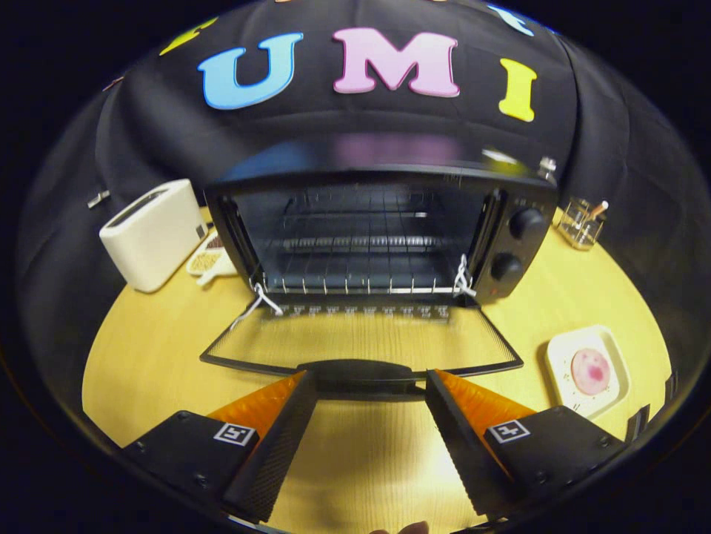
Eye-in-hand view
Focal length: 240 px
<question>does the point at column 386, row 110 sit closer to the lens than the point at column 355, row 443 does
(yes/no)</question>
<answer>No</answer>
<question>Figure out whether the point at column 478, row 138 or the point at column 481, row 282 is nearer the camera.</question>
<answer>The point at column 481, row 282</answer>
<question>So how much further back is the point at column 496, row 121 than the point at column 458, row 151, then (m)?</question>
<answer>Around 0.299 m</answer>
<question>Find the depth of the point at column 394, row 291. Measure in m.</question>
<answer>Around 0.282 m</answer>
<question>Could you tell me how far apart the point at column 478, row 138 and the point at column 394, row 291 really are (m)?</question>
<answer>Around 0.670 m</answer>
